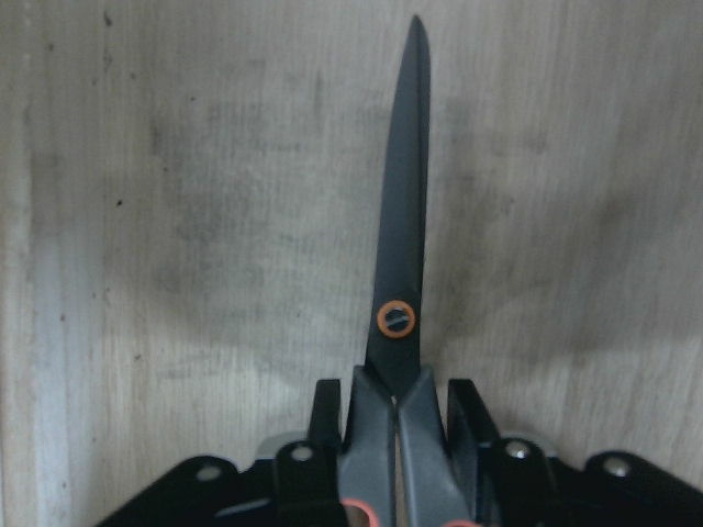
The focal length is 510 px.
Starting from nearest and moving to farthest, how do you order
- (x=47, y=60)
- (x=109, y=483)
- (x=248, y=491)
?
(x=248, y=491) → (x=47, y=60) → (x=109, y=483)

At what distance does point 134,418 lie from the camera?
16.5cm

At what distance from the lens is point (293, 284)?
15.8 centimetres

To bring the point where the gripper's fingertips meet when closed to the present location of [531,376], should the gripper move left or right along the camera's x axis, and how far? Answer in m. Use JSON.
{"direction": "right", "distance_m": 0.045}

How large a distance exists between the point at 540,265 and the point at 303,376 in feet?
0.27

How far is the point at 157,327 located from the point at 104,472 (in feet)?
0.17

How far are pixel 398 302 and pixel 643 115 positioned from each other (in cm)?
9.4

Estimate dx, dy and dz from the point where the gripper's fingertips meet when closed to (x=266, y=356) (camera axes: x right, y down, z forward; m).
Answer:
(-0.040, -0.029, 0.001)

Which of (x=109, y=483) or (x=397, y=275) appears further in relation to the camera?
(x=109, y=483)

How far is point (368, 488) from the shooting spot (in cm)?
13.0

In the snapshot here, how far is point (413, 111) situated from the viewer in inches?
5.72

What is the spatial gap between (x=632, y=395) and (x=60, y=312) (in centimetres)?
17.8

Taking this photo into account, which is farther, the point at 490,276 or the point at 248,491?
the point at 490,276

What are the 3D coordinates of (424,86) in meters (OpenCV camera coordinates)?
(0.020, -0.051, 0.146)

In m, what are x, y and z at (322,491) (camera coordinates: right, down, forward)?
(-0.006, 0.043, 0.094)

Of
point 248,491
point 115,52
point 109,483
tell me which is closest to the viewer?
point 248,491

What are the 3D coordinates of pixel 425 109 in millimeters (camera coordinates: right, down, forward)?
(20, -44, 146)

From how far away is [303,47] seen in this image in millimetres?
149

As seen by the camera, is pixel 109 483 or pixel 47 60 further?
pixel 109 483

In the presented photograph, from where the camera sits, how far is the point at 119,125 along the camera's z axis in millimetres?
152

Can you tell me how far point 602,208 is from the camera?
0.16 m

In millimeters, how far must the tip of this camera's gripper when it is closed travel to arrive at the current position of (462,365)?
34

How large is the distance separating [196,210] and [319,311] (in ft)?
0.16

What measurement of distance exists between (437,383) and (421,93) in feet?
0.29

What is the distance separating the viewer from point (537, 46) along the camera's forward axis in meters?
0.15

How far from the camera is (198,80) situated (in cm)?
15.0
